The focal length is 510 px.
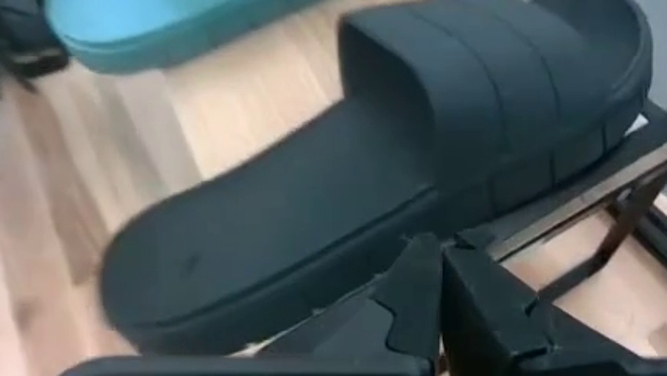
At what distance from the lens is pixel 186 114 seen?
0.27 m

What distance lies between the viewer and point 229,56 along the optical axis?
11.43 inches

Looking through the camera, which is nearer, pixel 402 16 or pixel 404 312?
pixel 404 312

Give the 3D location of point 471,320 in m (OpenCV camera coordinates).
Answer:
(0.021, 0.020, 0.076)

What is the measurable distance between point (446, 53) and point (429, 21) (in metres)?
0.02

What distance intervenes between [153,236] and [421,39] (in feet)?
0.39

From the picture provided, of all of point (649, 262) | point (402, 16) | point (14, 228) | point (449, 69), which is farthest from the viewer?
point (14, 228)

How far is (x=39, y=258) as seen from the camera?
1.372 feet

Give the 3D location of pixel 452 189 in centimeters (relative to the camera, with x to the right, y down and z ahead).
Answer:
(3.9, 0.0, 16.3)

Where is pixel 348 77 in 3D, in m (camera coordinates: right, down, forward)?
(0.007, -0.048, 0.216)

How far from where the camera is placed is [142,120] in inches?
18.75

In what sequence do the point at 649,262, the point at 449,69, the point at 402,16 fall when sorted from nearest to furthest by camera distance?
1. the point at 449,69
2. the point at 402,16
3. the point at 649,262

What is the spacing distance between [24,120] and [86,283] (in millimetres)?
193

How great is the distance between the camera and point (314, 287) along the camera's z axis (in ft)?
0.55

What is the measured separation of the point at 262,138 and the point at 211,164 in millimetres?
28

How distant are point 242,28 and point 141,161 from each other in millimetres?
210

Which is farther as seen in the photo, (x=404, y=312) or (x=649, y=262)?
(x=649, y=262)

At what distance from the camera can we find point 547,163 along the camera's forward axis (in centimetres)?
16.7

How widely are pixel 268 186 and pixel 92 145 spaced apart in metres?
0.33

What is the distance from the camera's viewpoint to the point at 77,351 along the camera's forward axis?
0.37 meters

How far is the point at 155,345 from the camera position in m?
0.17

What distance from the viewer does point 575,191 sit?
0.18 meters
